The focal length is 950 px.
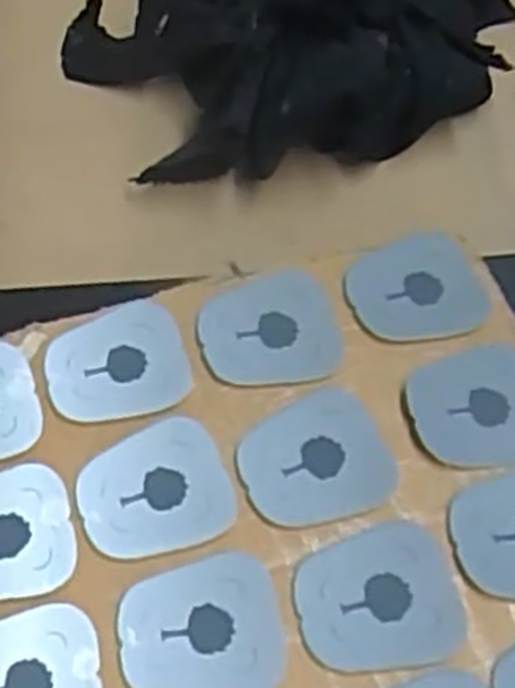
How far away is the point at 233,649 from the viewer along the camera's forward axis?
0.229m

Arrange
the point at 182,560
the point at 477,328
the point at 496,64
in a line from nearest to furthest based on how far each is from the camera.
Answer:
the point at 182,560 → the point at 477,328 → the point at 496,64

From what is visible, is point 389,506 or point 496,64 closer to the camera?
point 389,506

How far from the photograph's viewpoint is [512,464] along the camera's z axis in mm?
255

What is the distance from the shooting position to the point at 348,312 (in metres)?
0.273

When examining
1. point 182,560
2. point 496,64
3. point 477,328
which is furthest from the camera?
point 496,64

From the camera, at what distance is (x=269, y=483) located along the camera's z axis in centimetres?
24.8

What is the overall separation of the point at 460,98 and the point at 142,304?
0.136 meters

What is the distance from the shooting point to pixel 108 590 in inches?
9.20

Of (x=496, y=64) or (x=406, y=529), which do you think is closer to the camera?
(x=406, y=529)

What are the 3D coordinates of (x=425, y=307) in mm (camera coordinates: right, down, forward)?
(48, -11, 277)

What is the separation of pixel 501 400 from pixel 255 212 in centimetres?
10.9

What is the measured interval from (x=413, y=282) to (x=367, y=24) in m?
0.088

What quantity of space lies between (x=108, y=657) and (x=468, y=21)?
256mm

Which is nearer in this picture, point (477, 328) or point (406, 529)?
point (406, 529)

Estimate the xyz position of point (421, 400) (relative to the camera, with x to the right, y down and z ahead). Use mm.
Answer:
(44, 15, 260)

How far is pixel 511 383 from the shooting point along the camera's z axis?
10.43 inches

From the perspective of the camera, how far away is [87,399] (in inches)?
10.07

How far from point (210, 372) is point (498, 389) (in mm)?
78

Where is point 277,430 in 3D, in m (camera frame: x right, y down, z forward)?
(0.005, 0.023, 0.255)

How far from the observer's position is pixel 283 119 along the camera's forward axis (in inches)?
11.66

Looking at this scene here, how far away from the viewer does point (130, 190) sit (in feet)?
1.063

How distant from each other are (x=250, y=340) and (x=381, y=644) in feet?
0.285
